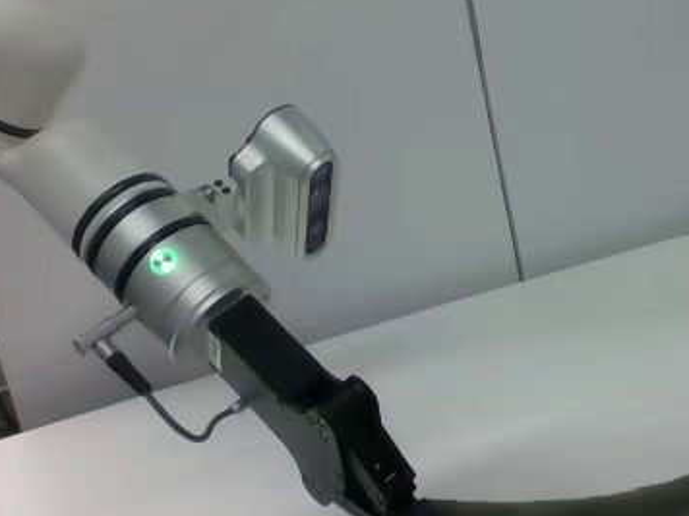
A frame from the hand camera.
point (283, 478) camera distance (inches): 27.4
point (426, 350) z-depth (inches): 32.6
lens-to-point (262, 86) distance (inches): 34.1
point (353, 37) distance from viewpoint (inches): 34.1
closest between point (550, 478) and point (682, 319): point (550, 478)
depth at point (53, 182) (inches): 22.5
